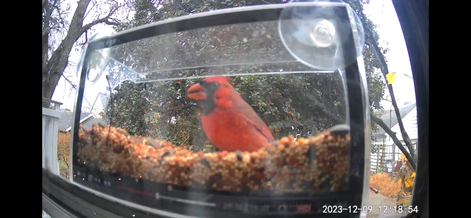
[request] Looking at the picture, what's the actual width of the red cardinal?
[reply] 7.4 cm
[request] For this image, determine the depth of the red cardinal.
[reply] 42.2 cm
